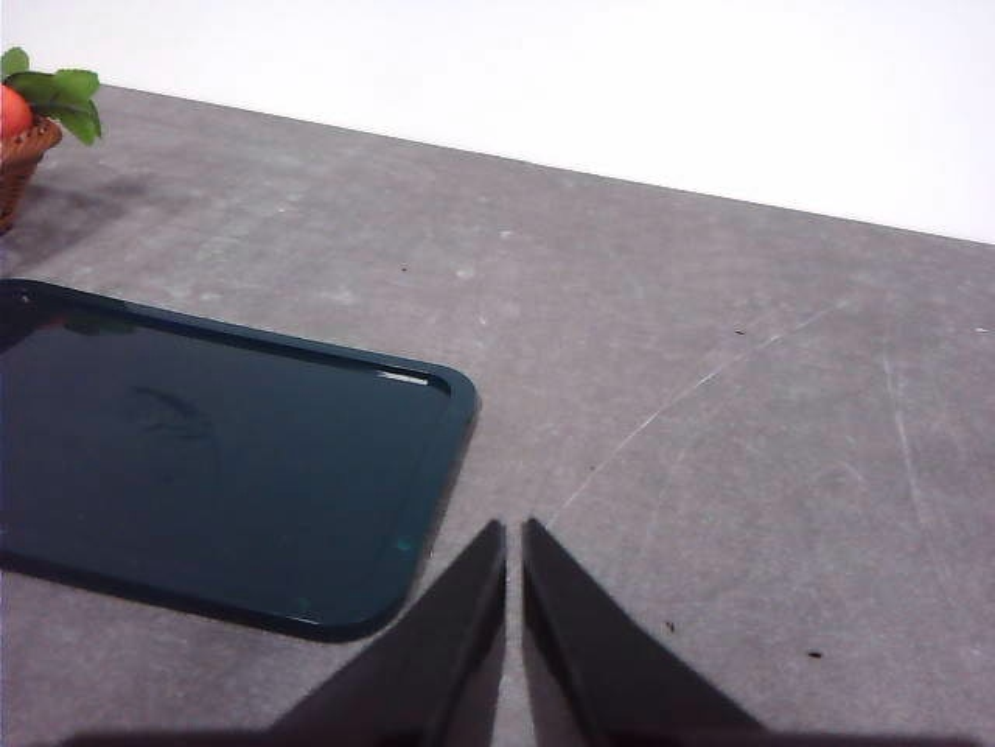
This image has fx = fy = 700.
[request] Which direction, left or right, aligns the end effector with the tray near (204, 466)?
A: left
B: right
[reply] A: left
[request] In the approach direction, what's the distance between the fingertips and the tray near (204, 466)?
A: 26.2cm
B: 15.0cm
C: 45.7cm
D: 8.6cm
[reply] B: 15.0cm
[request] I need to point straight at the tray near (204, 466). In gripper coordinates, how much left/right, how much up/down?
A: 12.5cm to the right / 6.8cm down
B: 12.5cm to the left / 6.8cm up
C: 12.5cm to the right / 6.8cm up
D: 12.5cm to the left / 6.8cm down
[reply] D: 12.5cm to the left / 6.8cm down
